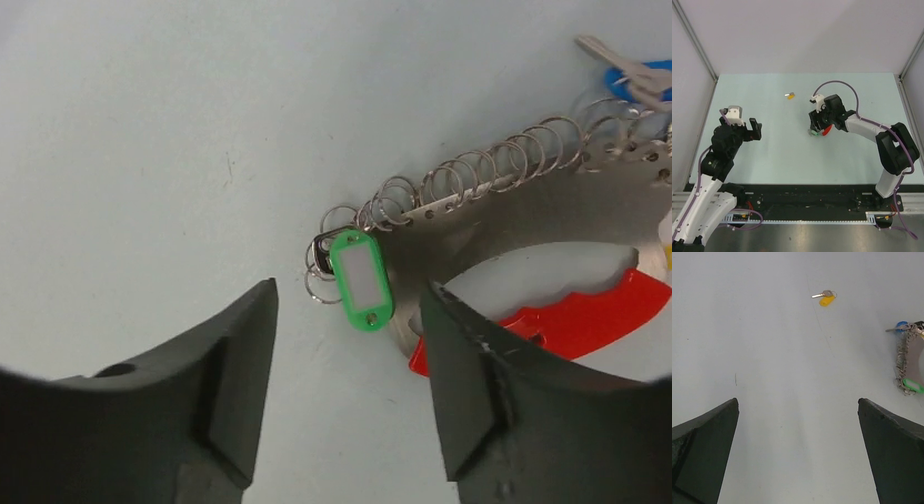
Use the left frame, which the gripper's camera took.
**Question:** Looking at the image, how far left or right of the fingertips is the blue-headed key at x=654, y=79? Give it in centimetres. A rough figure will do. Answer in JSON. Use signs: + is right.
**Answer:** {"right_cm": 13}

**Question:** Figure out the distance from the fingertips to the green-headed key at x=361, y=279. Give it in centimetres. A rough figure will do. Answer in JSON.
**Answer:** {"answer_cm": 6}

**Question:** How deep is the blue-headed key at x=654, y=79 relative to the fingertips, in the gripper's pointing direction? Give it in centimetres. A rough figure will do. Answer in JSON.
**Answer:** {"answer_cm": 9}

